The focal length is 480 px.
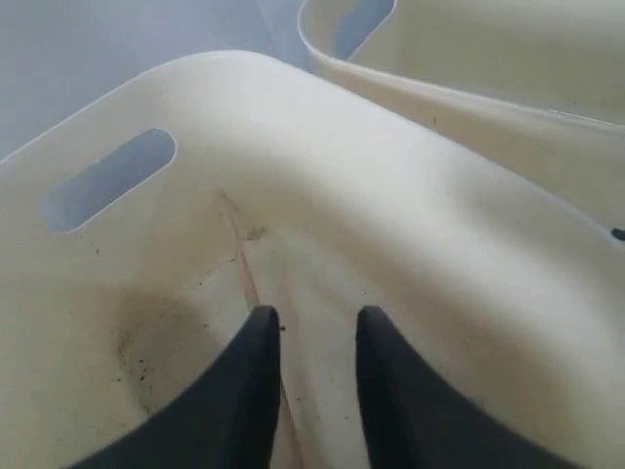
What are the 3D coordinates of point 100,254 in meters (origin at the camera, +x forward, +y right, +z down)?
(0.271, -0.118, 0.023)

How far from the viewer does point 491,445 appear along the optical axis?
6.4 cm

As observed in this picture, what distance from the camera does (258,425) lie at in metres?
0.085

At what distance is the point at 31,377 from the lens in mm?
231

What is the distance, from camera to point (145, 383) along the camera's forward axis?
302 mm

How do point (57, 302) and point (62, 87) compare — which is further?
point (62, 87)

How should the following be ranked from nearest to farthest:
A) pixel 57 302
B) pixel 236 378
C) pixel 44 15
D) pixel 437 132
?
pixel 236 378, pixel 437 132, pixel 57 302, pixel 44 15

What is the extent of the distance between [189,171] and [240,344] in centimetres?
20.4

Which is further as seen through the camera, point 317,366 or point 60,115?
point 60,115

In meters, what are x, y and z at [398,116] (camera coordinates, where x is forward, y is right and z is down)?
(0.200, 0.037, -0.040)

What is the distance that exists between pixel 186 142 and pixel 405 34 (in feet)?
0.628

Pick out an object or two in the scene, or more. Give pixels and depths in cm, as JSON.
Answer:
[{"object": "thin wooden chopstick", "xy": [245, 269], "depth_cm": 33.1}, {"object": "cream plastic triangle-marked bin", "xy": [322, 166], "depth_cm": 23.8}]

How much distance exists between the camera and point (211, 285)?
331 mm

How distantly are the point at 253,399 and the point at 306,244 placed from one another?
9.18 inches

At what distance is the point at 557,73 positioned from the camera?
349 mm

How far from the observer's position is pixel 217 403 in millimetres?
76

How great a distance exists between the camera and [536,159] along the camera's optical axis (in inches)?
7.75

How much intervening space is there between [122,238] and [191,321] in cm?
7.6
